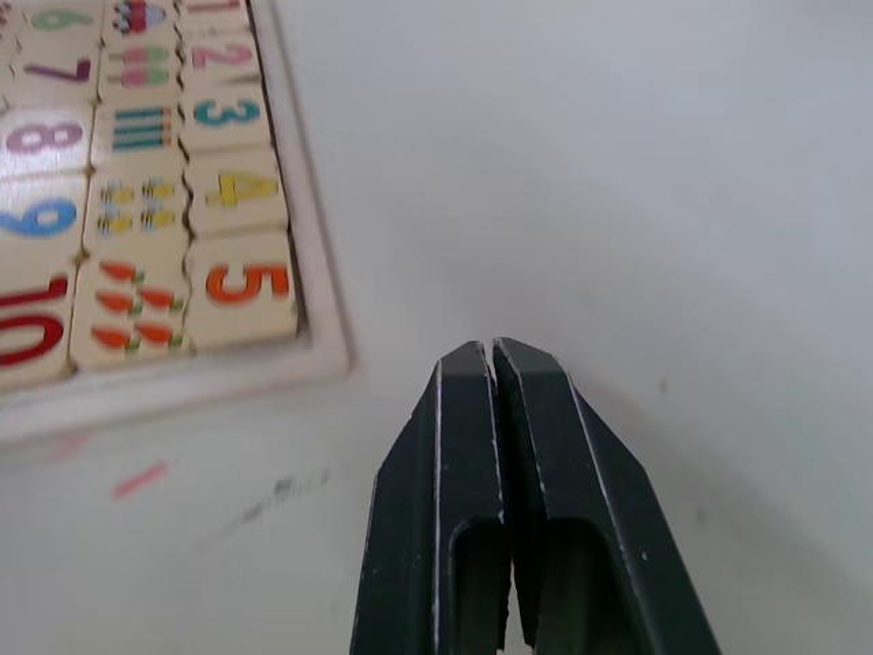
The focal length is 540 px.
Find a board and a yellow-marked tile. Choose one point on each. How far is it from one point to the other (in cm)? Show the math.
Board: pixel (168, 273), depth ≈ 14.2 cm
Yellow-marked tile: pixel (225, 119), depth ≈ 17.9 cm
Gap in the image plane ≈ 5.5 cm
Depth gap = 17.9 − 14.2 = 3.7 cm
Distance = √(gap in the image plane² + depth gap²) = √(5.5² + 3.7²) = 6.6 cm
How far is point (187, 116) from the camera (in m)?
0.179
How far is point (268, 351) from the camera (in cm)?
13.5
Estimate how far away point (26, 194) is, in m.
0.154
